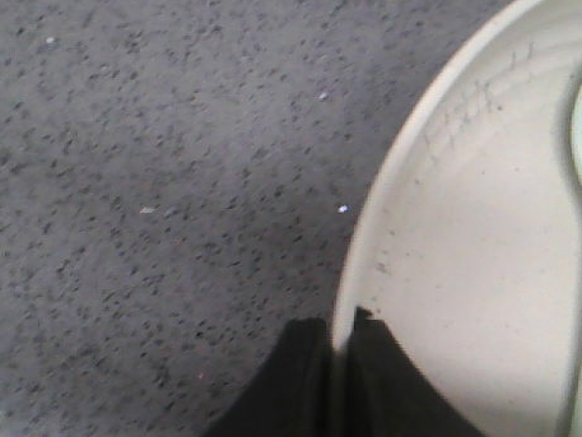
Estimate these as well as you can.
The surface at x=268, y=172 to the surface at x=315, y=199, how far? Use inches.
~0.9 in
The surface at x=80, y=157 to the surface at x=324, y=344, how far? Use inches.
~6.9 in
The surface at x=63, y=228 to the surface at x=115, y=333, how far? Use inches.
~1.8 in
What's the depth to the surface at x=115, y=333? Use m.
~0.239 m
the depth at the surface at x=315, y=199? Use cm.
~26.1 cm
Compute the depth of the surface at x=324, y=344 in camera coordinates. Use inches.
~4.3 in
